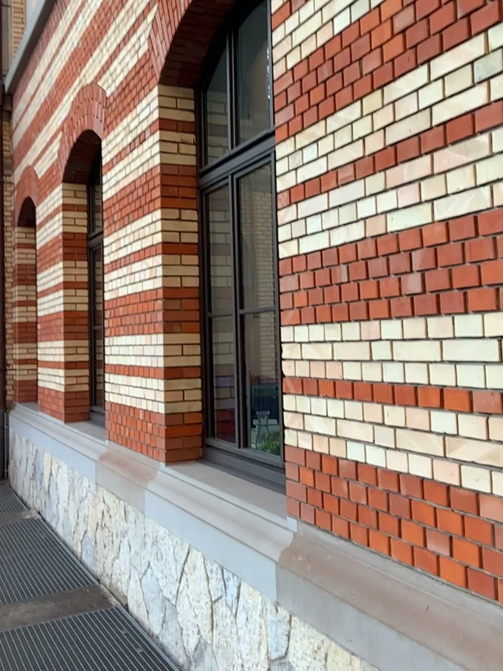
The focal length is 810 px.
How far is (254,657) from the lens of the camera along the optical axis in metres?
3.48

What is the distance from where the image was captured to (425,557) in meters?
2.50

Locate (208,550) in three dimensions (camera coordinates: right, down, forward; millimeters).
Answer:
(-203, 1021, 3957)

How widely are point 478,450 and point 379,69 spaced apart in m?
1.28

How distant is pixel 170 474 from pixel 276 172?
2022 mm

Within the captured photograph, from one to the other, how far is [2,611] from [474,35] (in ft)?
14.6

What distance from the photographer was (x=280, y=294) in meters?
3.37

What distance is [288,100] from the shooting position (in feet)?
10.7

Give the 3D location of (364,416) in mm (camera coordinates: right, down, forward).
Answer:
(387, 277, 2768)

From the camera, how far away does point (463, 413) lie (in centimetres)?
229

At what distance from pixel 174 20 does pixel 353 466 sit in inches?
118

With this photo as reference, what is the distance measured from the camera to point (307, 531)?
10.3 ft

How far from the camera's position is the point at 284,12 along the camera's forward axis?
329 centimetres

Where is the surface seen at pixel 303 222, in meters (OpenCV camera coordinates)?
(0.20, -0.44, 3.15)

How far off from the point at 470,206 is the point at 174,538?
2.81m

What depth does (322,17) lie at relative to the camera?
2972mm

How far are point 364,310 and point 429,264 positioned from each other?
39 centimetres

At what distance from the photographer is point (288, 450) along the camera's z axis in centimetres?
333
